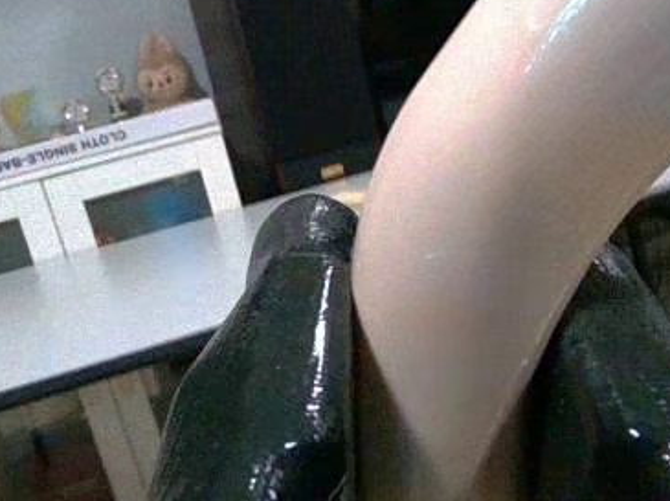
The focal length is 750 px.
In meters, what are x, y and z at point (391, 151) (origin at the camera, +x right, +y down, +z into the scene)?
(0.005, -0.009, 0.069)

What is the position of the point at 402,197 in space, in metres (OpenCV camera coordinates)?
(0.006, -0.005, 0.065)

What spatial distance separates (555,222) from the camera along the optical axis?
0.061m

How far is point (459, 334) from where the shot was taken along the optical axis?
64mm

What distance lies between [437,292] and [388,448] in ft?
0.056

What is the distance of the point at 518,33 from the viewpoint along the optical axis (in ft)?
0.195

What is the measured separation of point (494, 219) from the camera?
0.198 feet

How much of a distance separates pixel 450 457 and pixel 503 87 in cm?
3.4

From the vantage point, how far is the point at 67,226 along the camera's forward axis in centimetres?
128.4

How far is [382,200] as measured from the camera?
0.068 meters

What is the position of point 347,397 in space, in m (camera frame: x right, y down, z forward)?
(0.001, 0.012, 0.061)

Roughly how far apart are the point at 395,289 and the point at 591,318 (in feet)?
0.059

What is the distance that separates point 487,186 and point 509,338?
13 millimetres

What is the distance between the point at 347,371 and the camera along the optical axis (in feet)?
0.207

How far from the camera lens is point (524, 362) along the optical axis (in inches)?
2.55

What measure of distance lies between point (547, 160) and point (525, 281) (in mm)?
10

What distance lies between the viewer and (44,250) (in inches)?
50.69
